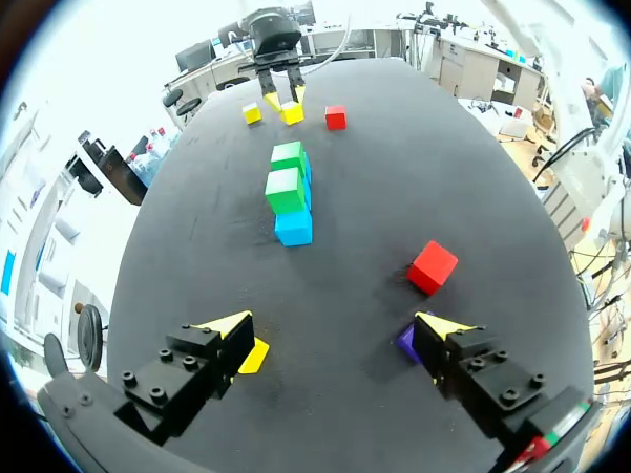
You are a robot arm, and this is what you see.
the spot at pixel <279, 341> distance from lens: 17.8 centimeters
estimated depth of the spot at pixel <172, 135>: 153.9 centimeters
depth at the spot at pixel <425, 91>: 37.4 centimeters
